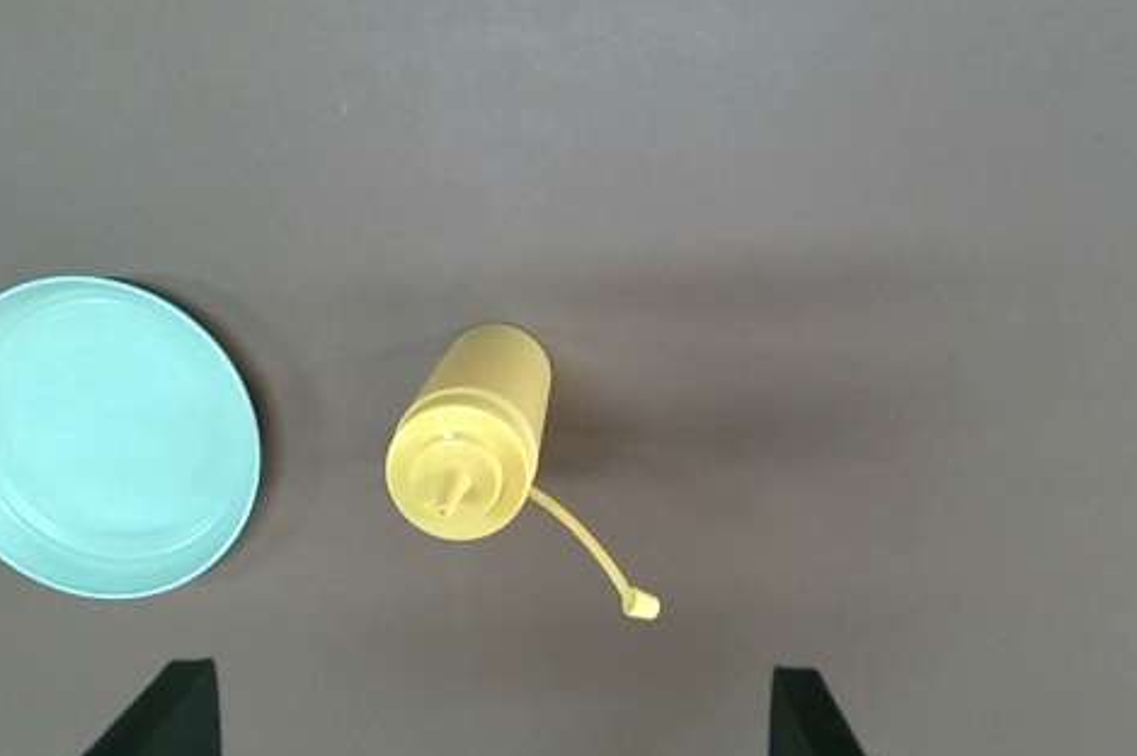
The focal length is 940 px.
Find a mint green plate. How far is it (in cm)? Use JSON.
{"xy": [93, 425], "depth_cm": 56.5}
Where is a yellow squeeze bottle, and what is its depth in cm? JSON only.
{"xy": [466, 444], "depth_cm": 38.6}
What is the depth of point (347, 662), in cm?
60.2
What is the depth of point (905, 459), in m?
0.557
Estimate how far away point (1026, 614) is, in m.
0.578
